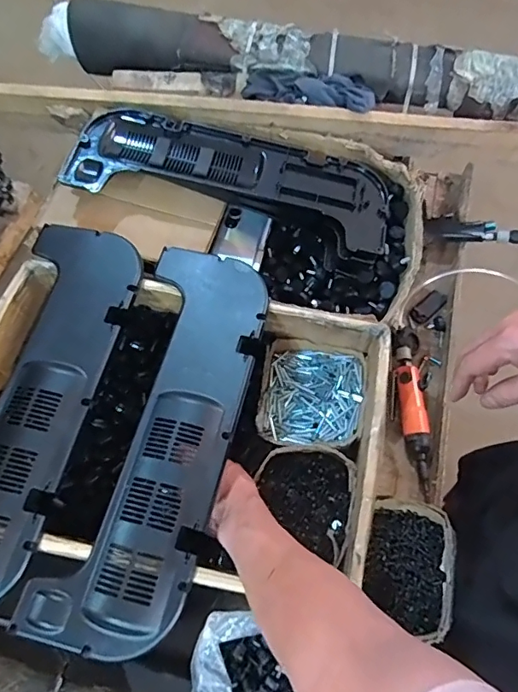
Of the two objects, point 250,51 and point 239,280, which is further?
point 250,51

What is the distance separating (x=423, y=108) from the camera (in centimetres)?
83.2

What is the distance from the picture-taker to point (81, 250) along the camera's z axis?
0.715 m

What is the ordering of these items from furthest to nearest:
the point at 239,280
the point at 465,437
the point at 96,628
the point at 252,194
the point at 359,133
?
1. the point at 465,437
2. the point at 359,133
3. the point at 252,194
4. the point at 239,280
5. the point at 96,628

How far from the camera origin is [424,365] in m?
0.855

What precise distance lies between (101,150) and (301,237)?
1.110 feet

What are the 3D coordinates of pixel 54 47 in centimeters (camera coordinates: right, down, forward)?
(-39.5, -58.0, 96.6)

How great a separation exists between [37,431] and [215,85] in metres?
0.669

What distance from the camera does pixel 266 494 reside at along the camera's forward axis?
0.708 metres

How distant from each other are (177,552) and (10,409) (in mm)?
257

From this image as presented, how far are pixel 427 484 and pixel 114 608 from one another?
47.6 cm

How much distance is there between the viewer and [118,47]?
915 mm

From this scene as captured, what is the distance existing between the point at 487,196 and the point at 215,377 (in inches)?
62.29

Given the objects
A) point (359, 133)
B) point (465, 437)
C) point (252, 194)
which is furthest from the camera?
point (465, 437)

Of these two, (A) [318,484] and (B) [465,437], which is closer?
(A) [318,484]

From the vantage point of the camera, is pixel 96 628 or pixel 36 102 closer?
pixel 96 628

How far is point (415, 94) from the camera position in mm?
836

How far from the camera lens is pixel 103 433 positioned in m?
0.731

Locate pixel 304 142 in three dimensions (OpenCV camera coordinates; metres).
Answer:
(0.080, -0.356, 0.854)

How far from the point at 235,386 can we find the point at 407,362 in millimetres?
349

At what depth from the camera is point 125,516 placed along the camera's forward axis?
561mm

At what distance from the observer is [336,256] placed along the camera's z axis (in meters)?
0.739

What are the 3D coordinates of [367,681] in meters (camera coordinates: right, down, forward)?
(0.074, 0.226, 0.346)
